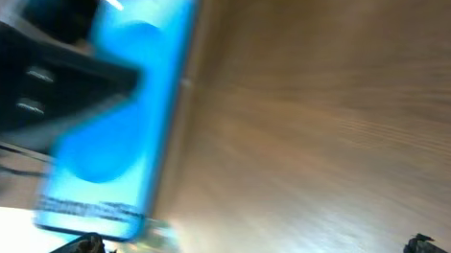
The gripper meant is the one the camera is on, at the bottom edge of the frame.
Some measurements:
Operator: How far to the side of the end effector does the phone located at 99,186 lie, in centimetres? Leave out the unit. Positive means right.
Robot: -8.5
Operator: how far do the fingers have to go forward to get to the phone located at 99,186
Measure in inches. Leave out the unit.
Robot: 2.7
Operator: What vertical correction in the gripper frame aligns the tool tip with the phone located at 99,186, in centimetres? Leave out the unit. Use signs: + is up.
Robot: -2.2
